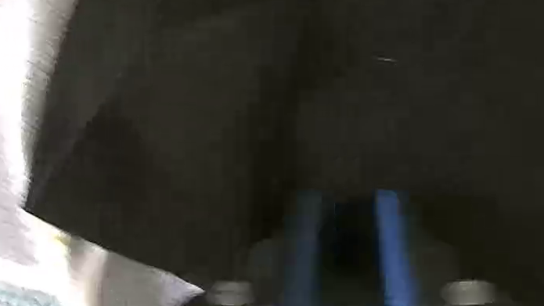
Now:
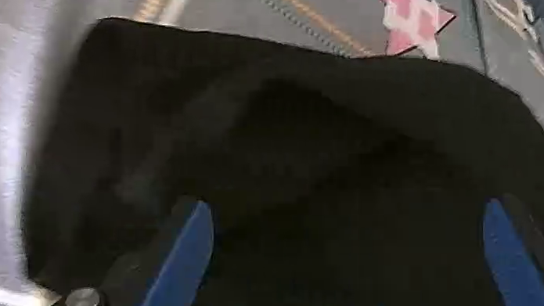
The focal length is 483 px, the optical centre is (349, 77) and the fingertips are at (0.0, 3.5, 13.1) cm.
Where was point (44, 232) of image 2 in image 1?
[51, 170]
